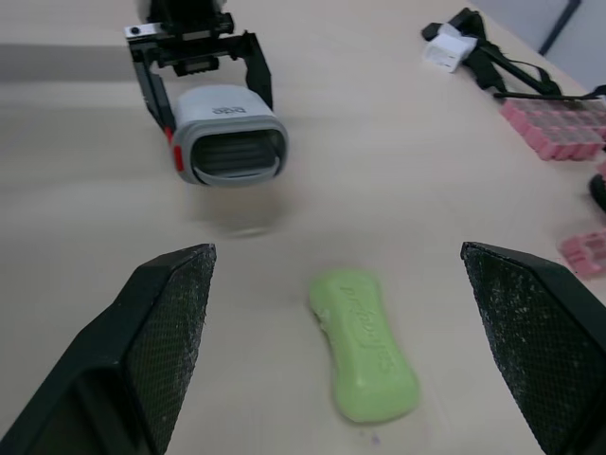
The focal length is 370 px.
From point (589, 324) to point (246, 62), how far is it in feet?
0.880

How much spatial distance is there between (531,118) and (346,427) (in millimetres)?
388

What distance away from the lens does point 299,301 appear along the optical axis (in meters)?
0.209

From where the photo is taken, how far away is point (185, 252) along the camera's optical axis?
0.089 m

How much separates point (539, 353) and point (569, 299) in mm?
13

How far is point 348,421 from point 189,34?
0.857 ft

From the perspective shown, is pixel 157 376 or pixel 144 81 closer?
pixel 157 376

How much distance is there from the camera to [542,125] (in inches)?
15.41

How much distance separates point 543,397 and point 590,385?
0.013 m

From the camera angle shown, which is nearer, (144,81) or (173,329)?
(173,329)

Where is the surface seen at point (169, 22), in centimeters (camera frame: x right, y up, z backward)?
(-9.1, 13.9, -24.6)

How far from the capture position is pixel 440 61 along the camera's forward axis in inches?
18.43

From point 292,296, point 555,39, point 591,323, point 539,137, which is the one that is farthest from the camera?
point 555,39

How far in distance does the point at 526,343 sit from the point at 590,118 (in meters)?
0.460

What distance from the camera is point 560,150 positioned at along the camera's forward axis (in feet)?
1.231

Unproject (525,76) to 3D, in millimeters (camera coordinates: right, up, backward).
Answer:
(277, 191, -459)

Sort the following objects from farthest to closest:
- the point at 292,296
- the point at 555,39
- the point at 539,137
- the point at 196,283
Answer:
the point at 555,39
the point at 539,137
the point at 292,296
the point at 196,283

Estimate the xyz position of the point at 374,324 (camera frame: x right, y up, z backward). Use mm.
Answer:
(37, -51, -196)

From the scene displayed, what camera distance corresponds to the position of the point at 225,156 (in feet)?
0.733

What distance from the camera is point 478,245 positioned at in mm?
95

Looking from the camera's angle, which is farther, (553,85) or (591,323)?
(553,85)

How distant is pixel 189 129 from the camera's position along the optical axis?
0.208m

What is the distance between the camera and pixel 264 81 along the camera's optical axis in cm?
26.4
